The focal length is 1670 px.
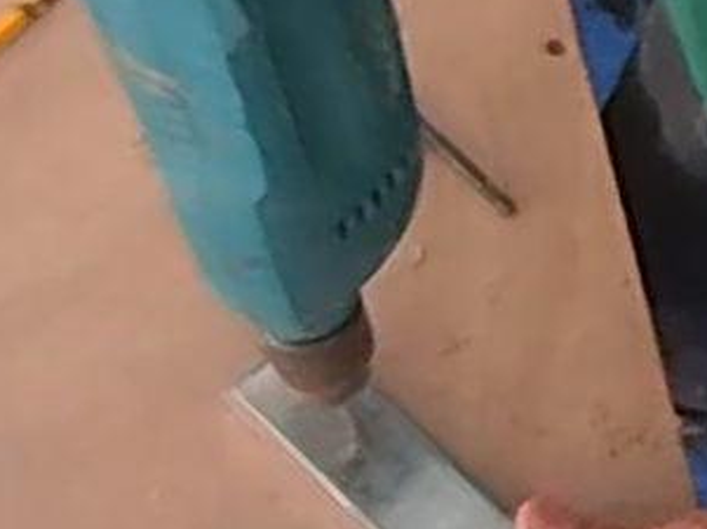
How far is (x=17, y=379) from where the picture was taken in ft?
1.969

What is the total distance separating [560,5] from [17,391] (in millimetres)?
248

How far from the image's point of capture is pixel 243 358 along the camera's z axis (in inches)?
23.46

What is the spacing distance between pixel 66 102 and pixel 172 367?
0.119m

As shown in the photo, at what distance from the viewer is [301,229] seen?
430 mm

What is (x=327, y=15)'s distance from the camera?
0.395m

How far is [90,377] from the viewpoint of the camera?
1.966 ft

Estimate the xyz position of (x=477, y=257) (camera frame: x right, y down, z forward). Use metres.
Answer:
(0.044, -0.003, 0.601)

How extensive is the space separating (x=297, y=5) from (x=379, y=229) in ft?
0.277

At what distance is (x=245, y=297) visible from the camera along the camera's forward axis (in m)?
0.452

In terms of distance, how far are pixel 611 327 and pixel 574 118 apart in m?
0.084

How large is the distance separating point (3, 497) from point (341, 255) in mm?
197

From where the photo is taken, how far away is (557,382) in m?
0.587

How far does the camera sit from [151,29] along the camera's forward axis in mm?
368

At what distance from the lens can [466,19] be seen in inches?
24.60

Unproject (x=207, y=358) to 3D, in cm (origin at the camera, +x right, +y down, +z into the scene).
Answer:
(-5.2, 3.4, 59.6)

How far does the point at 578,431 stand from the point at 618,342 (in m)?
0.035

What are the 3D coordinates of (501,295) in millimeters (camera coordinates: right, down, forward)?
(52, 11, 597)
